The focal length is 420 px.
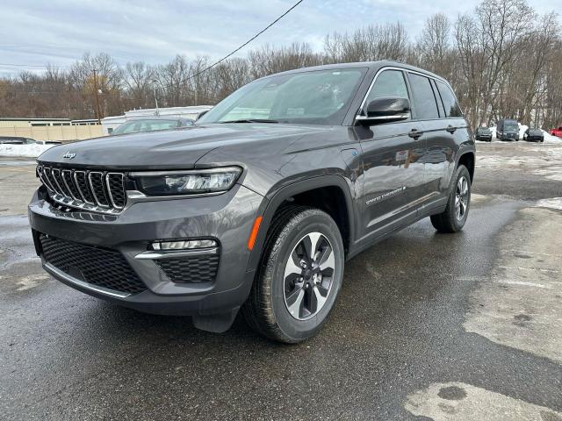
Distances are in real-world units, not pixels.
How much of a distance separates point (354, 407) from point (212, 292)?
2.98ft

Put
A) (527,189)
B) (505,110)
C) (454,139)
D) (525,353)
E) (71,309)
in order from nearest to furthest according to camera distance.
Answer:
1. (525,353)
2. (71,309)
3. (454,139)
4. (527,189)
5. (505,110)

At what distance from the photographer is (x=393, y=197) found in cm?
344

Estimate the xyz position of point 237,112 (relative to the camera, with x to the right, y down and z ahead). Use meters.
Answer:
(-0.38, -0.86, 3.64)

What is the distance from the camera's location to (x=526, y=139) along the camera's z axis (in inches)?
1457

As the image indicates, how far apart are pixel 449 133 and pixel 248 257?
3.31 m

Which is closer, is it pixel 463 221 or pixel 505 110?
pixel 463 221

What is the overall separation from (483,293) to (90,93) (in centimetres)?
7894

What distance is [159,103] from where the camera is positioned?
64.1 metres

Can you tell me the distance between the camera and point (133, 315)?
3055 millimetres

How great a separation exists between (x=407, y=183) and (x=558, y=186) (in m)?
8.01

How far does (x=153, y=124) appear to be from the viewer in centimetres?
1191

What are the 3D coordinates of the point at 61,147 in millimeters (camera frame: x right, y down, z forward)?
(-1395, -398, 2641)

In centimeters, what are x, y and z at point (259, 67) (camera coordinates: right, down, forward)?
(-308, -2044, 5966)

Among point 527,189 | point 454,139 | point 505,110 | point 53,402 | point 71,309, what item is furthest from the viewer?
point 505,110

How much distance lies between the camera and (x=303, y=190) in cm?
244

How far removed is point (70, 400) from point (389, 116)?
2.64 meters

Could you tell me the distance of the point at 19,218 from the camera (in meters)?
6.46

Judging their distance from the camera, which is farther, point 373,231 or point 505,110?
point 505,110

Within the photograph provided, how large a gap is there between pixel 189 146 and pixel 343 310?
1.73 meters

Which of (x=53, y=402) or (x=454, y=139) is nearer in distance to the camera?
(x=53, y=402)

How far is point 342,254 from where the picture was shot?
2873 millimetres

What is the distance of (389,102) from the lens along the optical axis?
2959mm
